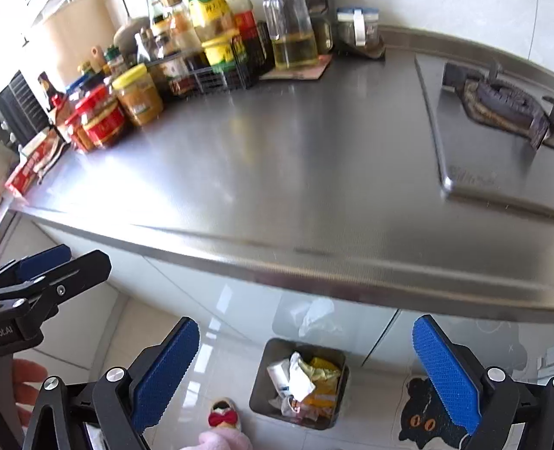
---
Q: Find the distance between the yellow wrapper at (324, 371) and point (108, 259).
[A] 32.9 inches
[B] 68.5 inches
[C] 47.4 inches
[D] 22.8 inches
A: D
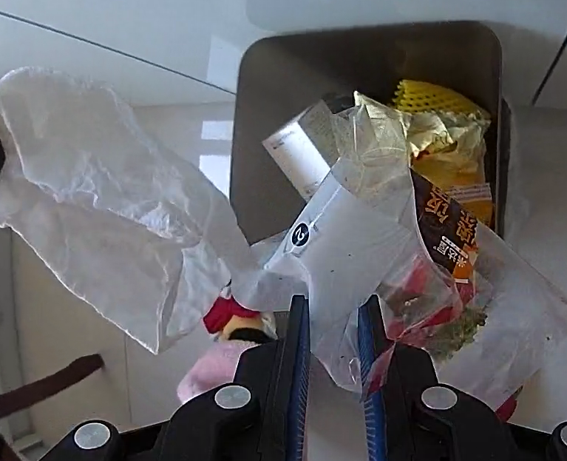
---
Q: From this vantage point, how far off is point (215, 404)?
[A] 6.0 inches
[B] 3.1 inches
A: B
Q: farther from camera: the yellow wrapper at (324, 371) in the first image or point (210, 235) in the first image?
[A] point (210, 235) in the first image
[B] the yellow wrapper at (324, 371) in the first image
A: B
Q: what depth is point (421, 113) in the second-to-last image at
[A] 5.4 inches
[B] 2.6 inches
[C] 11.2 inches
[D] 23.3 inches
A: C
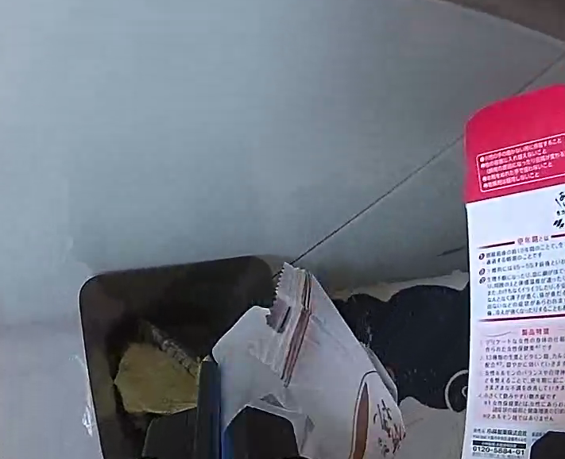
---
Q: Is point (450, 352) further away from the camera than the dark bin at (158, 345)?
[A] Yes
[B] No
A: A
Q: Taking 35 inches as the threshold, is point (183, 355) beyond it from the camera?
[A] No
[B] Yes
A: A
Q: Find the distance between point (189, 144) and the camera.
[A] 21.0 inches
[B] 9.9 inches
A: B
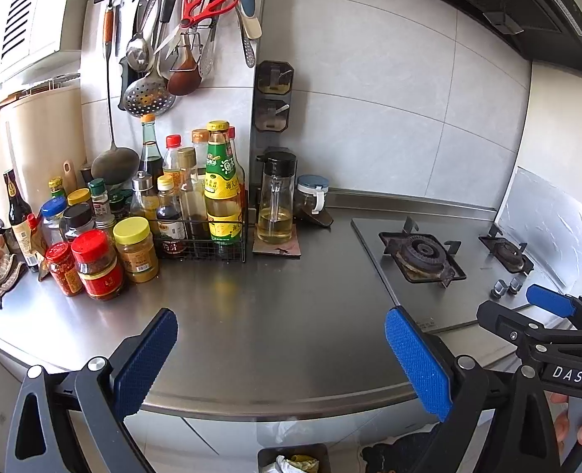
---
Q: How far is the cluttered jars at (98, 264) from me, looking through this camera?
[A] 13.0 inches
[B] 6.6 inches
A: A
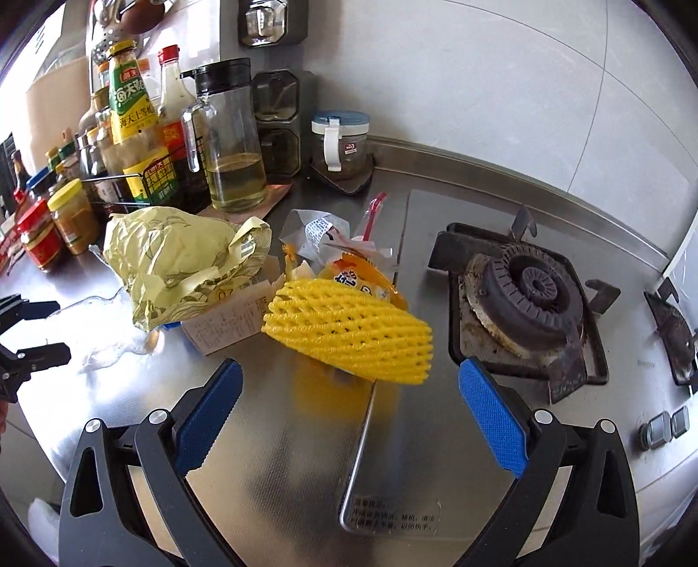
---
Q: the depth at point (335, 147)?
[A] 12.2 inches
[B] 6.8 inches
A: A
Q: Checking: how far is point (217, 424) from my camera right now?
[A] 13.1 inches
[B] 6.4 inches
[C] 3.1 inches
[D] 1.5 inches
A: C
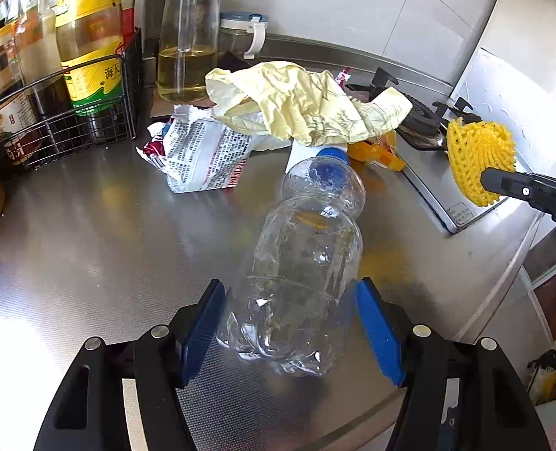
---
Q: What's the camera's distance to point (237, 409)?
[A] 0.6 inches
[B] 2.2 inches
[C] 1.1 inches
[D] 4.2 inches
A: D
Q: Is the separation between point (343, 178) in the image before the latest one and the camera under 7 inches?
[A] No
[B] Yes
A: A
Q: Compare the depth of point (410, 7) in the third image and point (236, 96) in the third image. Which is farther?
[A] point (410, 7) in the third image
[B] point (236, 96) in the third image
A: B
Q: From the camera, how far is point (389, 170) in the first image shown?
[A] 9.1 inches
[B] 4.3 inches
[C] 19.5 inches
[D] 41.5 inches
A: A
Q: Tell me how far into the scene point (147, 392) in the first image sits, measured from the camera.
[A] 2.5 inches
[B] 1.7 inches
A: A
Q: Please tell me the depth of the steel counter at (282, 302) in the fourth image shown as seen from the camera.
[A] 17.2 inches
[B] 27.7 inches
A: A
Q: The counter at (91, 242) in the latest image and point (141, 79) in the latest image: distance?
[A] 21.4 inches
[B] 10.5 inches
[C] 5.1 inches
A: B
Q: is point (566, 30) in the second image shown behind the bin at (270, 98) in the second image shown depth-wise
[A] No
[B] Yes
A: A
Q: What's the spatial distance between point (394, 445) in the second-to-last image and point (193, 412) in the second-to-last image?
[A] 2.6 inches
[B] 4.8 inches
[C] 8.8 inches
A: B
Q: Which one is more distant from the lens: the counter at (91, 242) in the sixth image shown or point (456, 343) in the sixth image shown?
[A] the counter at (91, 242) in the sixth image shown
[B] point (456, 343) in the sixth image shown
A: A
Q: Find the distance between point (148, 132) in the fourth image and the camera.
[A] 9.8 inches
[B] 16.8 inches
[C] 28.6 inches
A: B
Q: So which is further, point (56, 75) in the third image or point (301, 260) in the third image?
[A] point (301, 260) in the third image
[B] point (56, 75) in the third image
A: A
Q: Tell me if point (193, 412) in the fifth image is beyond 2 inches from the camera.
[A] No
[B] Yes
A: B
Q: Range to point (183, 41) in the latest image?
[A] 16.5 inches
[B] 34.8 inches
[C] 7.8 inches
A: C
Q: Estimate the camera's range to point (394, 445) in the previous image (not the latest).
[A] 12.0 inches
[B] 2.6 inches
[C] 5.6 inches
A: C
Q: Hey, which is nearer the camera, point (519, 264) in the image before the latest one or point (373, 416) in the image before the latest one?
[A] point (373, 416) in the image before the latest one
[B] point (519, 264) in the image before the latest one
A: A
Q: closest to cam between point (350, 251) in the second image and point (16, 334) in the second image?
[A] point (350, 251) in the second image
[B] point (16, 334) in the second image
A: A
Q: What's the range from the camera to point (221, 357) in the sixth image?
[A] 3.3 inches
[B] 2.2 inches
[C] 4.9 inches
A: C
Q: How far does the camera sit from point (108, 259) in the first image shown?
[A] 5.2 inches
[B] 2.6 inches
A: A
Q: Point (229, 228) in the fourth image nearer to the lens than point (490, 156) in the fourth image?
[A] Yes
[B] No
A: A
